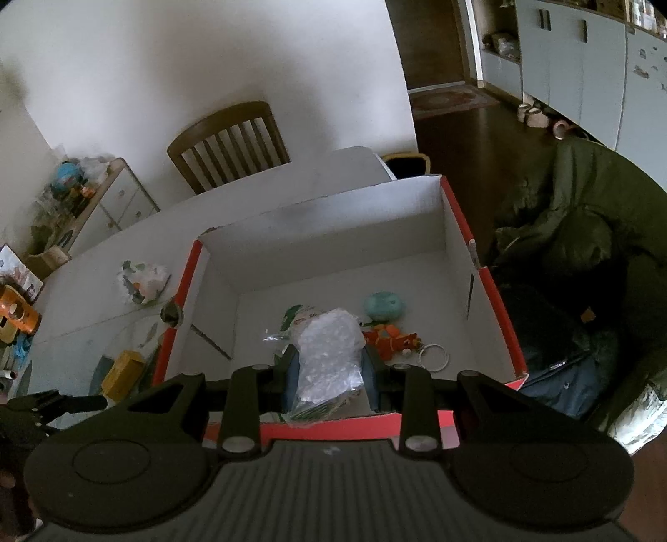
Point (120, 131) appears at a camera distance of 1.037m.
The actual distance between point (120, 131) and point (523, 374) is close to 1.539m.
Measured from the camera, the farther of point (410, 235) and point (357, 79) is point (357, 79).
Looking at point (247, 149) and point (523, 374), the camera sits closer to point (523, 374).
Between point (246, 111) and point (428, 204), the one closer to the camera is point (428, 204).
